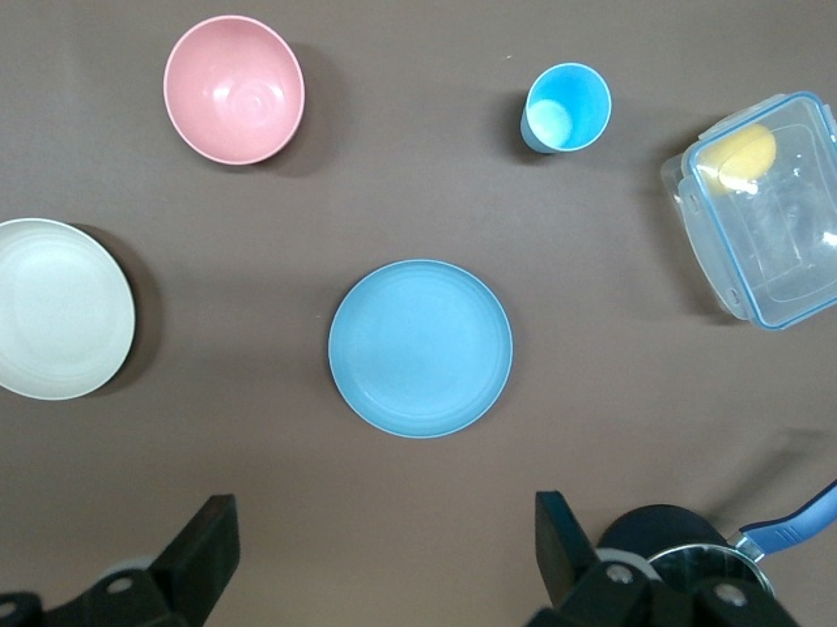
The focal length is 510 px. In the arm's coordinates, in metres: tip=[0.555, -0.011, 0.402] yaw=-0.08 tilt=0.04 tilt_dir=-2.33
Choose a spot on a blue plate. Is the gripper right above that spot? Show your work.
Blue plate: pixel (420, 342)
Where the gripper would land: (418, 315)
Error right in the picture ≈ 0.002 m
Error up in the picture ≈ -0.031 m
Picture right, in the arm's axes = (cos(yaw), sin(yaw)) = (cos(-0.08), sin(-0.08)) = (0.997, -0.080)
Picture up, in the arm's axes = (-sin(yaw), cos(yaw)) = (0.080, 0.997)
Move = error right · picture right + error up · picture up = 0.002 · (0.997, -0.080) + (-0.031) · (0.080, 0.997) = (0.000, -0.031) m
New position = tip + move = (0.555, -0.011) + (0.000, -0.031) = (0.555, -0.042) m
Distance to move = √(0.000² + (-0.031)²) = 0.031 m
Lined up (within 0.02 m)? 0.031 ≥ 0.02, so no
